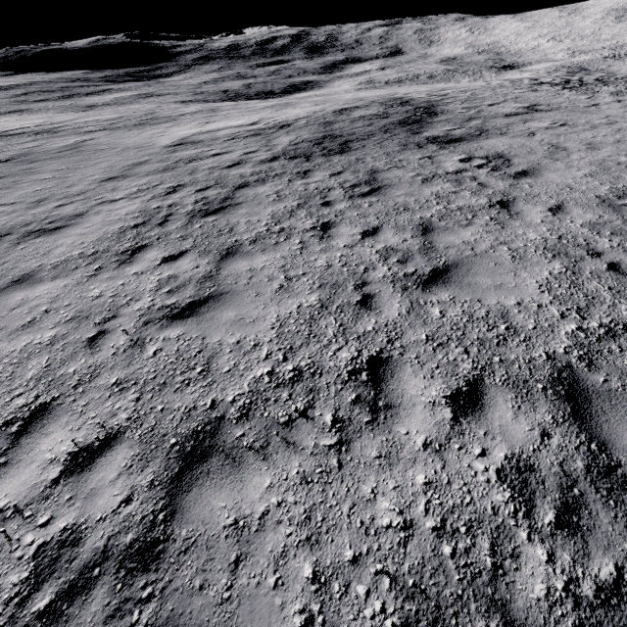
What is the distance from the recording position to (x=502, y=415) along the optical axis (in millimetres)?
3324

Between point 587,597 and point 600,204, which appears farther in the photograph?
point 600,204

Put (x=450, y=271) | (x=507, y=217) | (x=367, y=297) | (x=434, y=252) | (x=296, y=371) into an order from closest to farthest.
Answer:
(x=296, y=371) → (x=367, y=297) → (x=450, y=271) → (x=434, y=252) → (x=507, y=217)

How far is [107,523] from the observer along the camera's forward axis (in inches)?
111

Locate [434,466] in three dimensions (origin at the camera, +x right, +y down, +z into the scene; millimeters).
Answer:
(1153, 1461, 2986)

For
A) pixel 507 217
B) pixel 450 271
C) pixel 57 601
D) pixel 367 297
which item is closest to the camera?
pixel 57 601

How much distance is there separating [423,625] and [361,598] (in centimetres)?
45

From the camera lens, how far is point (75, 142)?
16422mm

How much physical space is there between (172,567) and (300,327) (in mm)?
2892

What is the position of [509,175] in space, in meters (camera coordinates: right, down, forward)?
(5.35, -3.75, 8.54)

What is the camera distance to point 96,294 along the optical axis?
18.4 feet

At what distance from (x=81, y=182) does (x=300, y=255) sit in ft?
32.2

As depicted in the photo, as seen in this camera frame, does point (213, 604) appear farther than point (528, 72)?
No

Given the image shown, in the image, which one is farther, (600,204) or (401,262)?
(600,204)

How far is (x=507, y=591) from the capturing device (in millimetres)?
2303

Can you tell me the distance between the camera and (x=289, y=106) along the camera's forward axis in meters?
22.8

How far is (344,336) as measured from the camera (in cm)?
436

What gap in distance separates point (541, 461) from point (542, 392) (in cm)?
86

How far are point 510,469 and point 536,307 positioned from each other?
103 inches

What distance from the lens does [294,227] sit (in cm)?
706

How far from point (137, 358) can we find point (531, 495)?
472cm

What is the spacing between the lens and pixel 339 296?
5031 mm

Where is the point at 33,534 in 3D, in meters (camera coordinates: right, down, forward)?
(-2.49, 1.97, 2.79)
